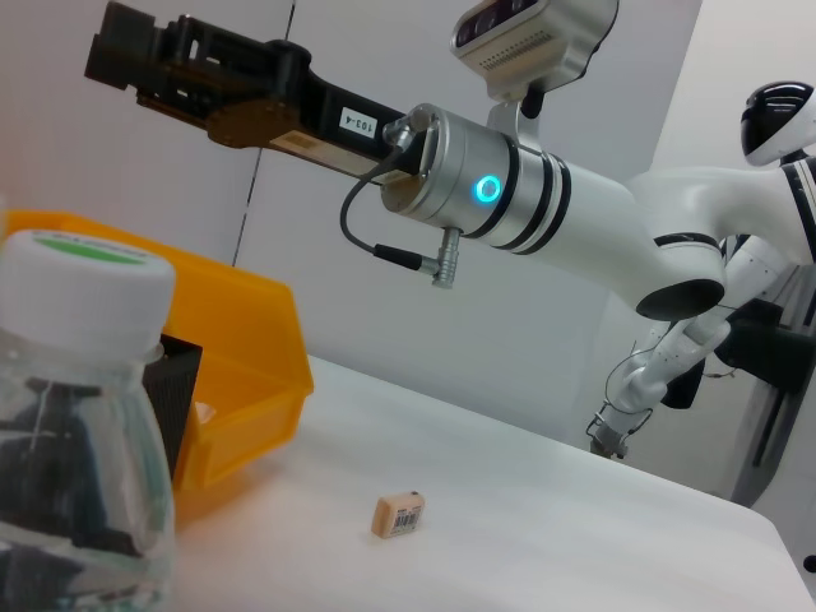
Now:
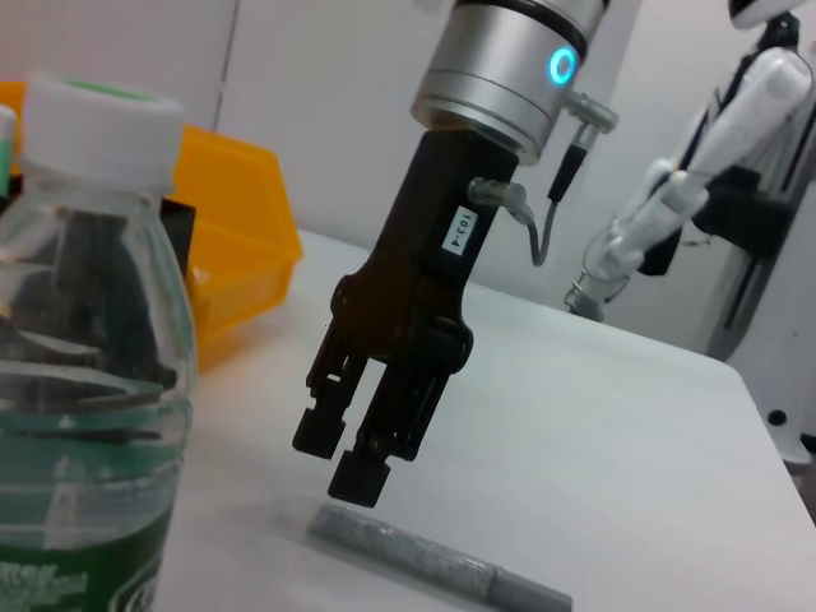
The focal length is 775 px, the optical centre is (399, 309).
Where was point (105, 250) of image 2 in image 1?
[77, 422]
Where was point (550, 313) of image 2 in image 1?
[566, 449]
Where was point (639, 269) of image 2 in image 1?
[663, 401]
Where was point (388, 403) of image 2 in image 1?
moved
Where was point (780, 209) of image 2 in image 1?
[804, 343]
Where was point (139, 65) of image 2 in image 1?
[166, 200]
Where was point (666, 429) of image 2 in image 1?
[693, 586]
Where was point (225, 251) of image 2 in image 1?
[233, 386]
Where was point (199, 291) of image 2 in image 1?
[201, 432]
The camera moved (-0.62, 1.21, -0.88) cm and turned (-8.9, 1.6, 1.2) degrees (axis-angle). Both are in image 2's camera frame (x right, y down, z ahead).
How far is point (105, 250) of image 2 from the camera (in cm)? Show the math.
In image 1: (77, 422)
Lens distortion: small
Corrected for the turn = (77, 422) rotated by (8.9, -1.6, -1.2) degrees = (56, 308)
Shift in y = 308 - 250 = 58 px
Pixels from centre = 308 - 309 = -1 px
Depth = (focal length * move down - pixels from centre * move ahead) / shift = (775 * 1.21 - (-1) * (-0.88)) / 58 = (937.75 - 0.88) / 58 = 936.87 / 58 = 16.2 cm
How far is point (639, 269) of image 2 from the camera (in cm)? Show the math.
In image 1: (663, 401)
Lens distortion: small
Corrected for the turn = (663, 401) rotated by (8.9, -1.6, -1.2) degrees = (638, 275)
Shift in y = 275 - 269 = 6 px, too small to triangulate
Estimated depth: about 203.3 cm
